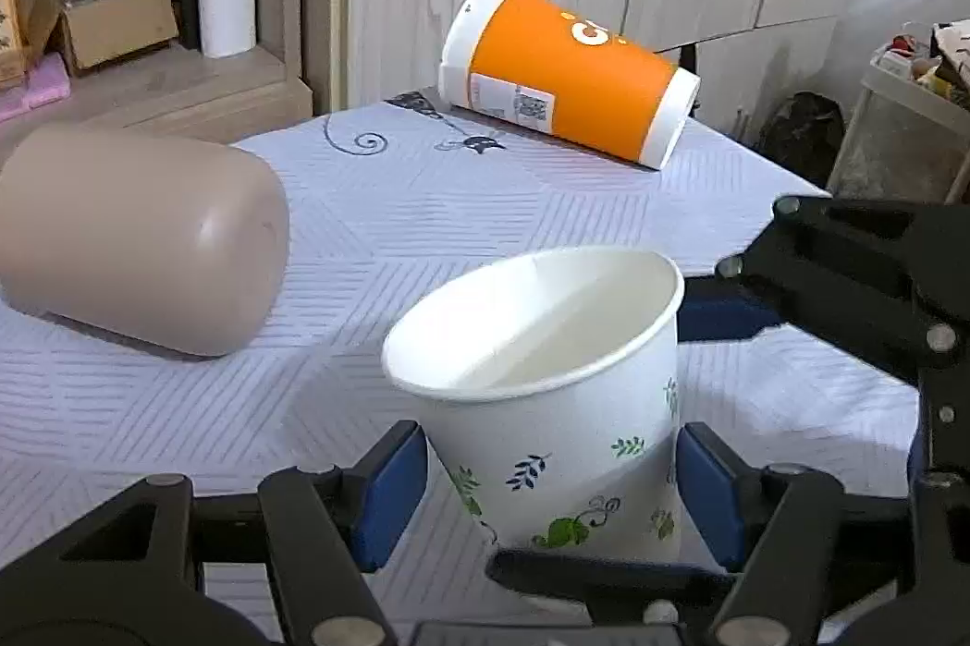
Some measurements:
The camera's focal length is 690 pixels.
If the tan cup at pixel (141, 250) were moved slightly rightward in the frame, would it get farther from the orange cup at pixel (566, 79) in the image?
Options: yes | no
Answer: no
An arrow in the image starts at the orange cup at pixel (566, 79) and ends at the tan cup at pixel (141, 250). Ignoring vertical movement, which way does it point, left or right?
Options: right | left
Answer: left
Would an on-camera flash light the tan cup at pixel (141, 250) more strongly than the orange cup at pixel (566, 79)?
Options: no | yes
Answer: yes
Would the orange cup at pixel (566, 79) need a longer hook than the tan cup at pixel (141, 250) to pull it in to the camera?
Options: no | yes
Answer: yes
